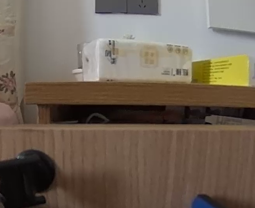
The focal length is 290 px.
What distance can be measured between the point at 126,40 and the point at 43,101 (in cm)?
12.6

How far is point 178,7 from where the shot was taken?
75.1 cm

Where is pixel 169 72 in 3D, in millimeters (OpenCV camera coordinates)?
(55, -42, 374)

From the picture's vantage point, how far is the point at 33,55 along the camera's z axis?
723mm

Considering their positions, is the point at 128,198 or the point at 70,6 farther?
the point at 70,6

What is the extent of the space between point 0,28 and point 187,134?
58.1 cm

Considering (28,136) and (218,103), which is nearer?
(28,136)

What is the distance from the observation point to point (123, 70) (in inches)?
13.80

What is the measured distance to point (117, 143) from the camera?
0.14 meters

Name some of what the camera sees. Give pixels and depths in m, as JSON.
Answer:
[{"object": "tissue pack", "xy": [137, 61], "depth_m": 0.356}, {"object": "black key", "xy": [23, 178], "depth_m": 0.121}, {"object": "nightstand", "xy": [174, 96], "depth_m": 0.311}, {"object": "yellow box", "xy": [221, 70], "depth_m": 0.378}]

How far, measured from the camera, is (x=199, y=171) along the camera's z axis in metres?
0.14

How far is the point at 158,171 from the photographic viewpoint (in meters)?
0.14

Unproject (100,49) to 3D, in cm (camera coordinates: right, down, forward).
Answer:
(-3.1, -6.4, 34.0)

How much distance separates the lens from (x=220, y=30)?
76.2cm

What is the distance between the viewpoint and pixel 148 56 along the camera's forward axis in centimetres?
36.1

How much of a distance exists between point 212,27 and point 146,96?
1.728 feet

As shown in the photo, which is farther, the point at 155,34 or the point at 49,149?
the point at 155,34

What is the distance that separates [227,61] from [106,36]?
1.421ft
